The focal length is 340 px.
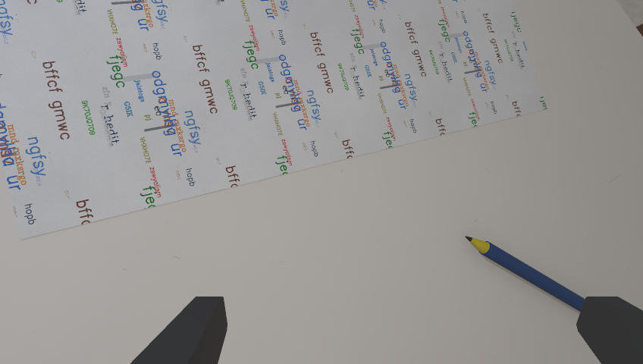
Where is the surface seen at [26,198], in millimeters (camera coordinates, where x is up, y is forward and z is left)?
(-7, 138, 118)

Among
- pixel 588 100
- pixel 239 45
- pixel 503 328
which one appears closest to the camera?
pixel 239 45

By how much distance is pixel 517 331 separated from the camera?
0.199 metres

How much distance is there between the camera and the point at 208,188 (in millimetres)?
160

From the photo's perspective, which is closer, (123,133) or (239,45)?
(123,133)

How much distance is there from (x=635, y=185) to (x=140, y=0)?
1.098 ft

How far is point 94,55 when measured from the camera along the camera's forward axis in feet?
0.504

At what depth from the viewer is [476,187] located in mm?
205

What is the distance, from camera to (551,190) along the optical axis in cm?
22.3

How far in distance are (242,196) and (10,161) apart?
9.2 cm

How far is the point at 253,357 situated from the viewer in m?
0.155

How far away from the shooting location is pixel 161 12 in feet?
0.542

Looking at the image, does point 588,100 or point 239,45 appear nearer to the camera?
point 239,45

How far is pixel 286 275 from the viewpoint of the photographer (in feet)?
0.539

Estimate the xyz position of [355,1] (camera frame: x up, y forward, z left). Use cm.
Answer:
(10.4, 19.9, -2.0)

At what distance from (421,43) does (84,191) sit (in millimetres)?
194

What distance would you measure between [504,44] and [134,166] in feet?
0.771
